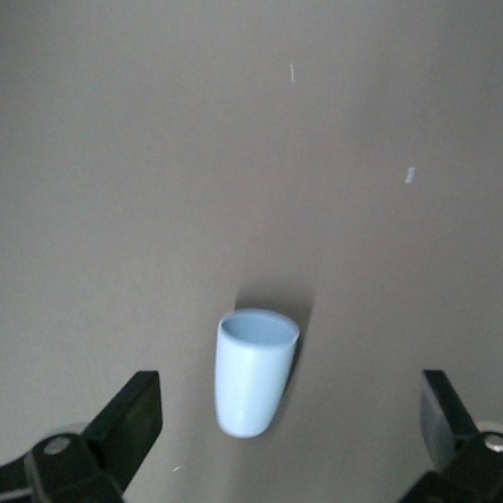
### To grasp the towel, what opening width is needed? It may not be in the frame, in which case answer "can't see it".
can't see it

### Do you have the cup in sight? Answer yes or no.
Yes.

